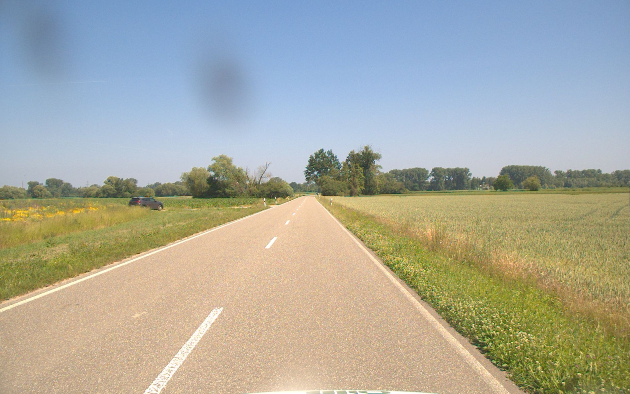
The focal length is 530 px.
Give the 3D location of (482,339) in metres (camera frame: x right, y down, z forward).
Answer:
(1.70, 1.45, 5.57)

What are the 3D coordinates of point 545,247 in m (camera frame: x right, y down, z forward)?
(6.49, 1.47, 15.25)

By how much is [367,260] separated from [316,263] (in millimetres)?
1331

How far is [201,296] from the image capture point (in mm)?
7938

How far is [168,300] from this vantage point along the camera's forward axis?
769 cm

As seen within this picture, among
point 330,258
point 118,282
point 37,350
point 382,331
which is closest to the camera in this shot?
point 37,350

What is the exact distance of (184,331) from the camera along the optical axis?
5.92m

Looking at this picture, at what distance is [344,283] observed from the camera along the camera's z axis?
9.24 metres

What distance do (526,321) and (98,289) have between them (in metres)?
6.42

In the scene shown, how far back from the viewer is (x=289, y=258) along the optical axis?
42.1 ft

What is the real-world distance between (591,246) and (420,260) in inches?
318

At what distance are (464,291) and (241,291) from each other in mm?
3432

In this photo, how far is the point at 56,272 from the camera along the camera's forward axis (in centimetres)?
962

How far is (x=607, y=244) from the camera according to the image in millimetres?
15978

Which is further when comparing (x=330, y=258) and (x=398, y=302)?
(x=330, y=258)

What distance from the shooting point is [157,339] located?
557cm

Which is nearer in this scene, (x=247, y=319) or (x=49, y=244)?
(x=247, y=319)

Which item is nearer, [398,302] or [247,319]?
[247,319]

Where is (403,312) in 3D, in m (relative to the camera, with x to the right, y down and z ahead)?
(1.09, 1.49, 7.00)

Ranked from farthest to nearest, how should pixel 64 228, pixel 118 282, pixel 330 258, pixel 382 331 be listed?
1. pixel 64 228
2. pixel 330 258
3. pixel 118 282
4. pixel 382 331

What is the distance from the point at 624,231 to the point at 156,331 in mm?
20578

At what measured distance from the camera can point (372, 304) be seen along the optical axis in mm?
7433

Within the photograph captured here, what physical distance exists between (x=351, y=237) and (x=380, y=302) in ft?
37.7
